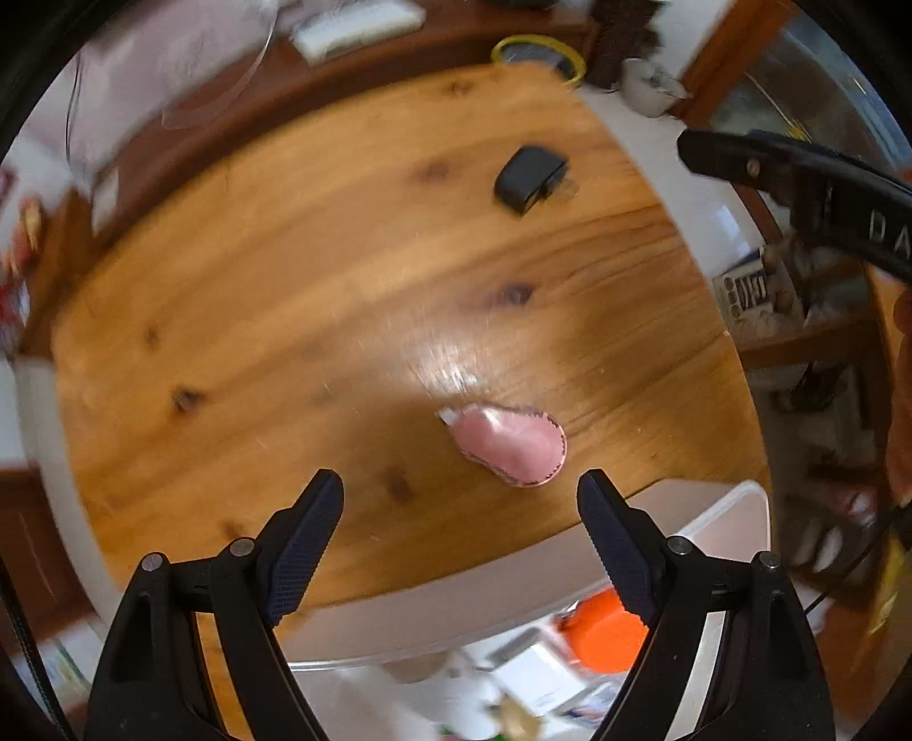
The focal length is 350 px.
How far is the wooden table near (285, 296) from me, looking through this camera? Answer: Approximately 21.3 cm.
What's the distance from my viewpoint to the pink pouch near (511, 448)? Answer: Approximately 19.6 cm.
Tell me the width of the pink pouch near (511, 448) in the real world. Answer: Approximately 3.9 cm.
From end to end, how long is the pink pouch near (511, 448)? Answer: Approximately 6.7 cm.
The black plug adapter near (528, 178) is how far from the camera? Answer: Approximately 20.3 cm.
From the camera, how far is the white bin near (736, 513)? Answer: Approximately 15.1 cm.
